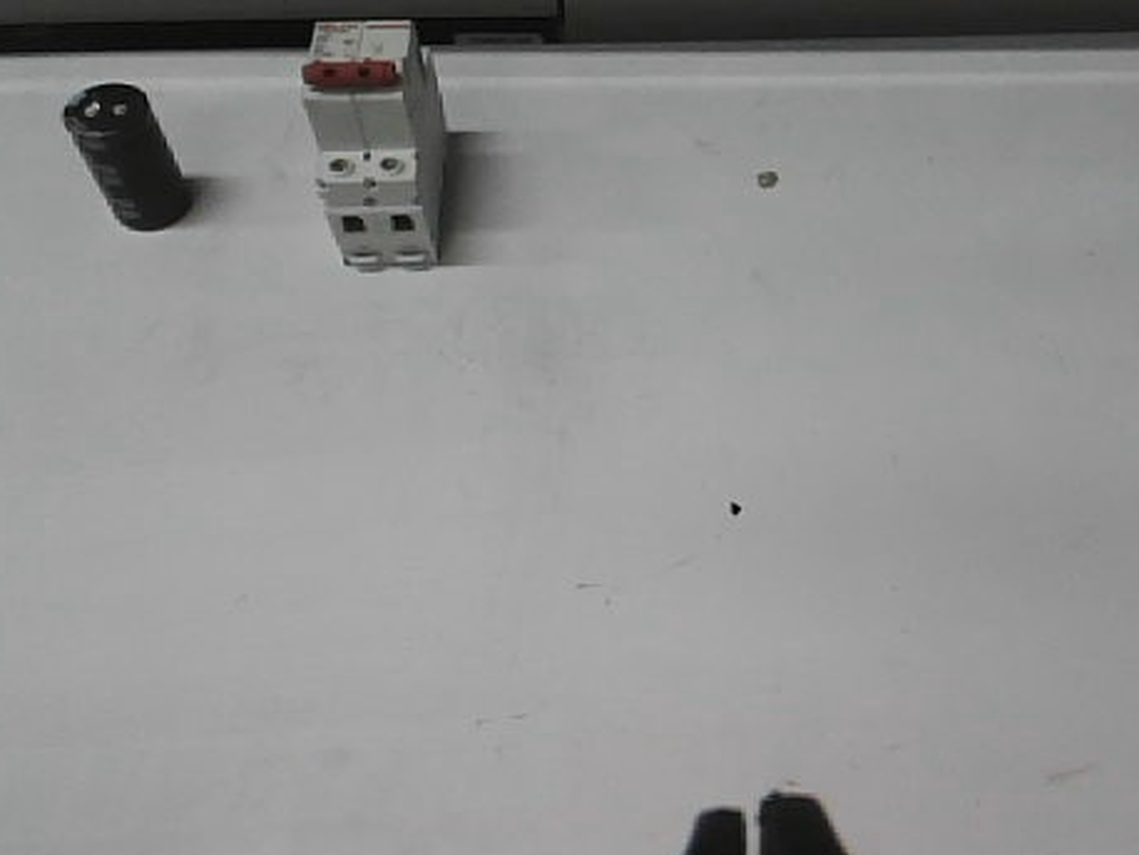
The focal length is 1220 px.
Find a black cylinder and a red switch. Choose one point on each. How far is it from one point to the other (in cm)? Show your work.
Black cylinder: at (125, 157), depth ≈ 45.0 cm
Red switch: at (376, 140), depth ≈ 44.0 cm
Offset across the image ≈ 9.4 cm
Depth offset = 45.0 - 44.0 = 1.0 cm
Distance = √(offset across the image² + depth offset²) = √(9.4² + 1.0²) = 9.5 cm
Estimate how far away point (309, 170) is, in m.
0.498
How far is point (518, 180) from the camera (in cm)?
49.9
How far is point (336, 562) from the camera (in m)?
0.399
